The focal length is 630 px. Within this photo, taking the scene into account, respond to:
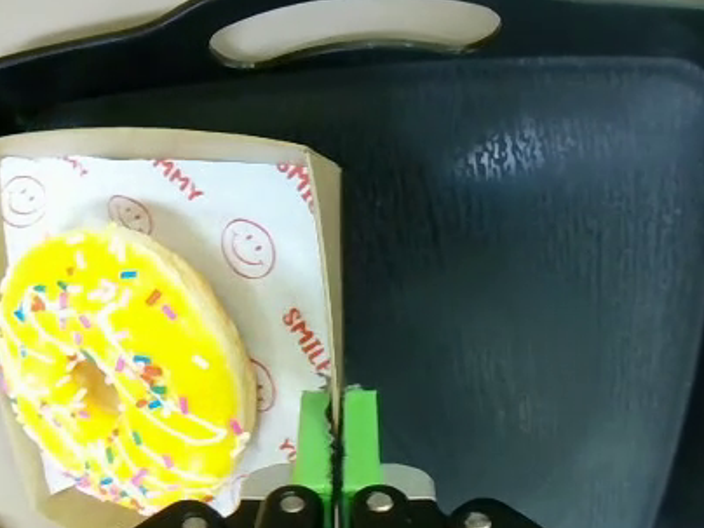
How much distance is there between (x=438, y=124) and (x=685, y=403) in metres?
0.156

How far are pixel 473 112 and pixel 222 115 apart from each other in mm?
81

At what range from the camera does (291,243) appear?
0.157 meters

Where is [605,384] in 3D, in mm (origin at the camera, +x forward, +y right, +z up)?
(231, 100, -47)

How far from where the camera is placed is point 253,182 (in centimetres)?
15.3

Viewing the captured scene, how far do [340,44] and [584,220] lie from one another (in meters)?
0.100

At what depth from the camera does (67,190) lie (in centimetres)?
16.7

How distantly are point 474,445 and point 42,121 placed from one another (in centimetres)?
20.6

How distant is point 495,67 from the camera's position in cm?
18.9

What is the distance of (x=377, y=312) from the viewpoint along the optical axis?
0.223 meters

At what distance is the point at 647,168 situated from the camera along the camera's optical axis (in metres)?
0.198

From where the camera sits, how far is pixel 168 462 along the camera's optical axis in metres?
0.171

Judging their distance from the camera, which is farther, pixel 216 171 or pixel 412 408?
pixel 412 408

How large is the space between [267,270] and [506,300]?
0.097 m

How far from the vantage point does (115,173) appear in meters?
0.160

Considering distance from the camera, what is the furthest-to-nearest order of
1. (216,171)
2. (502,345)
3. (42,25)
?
(502,345)
(42,25)
(216,171)

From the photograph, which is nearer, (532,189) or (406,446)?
(532,189)

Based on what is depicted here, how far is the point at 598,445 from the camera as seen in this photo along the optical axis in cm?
24.4

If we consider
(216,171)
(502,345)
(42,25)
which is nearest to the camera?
(216,171)

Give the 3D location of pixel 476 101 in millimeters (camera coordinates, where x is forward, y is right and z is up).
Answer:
(193, 40, 51)

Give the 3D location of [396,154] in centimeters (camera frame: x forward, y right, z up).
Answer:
(20.1, 1.4, 3.5)

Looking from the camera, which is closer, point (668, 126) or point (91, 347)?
point (91, 347)

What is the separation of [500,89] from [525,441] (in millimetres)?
139
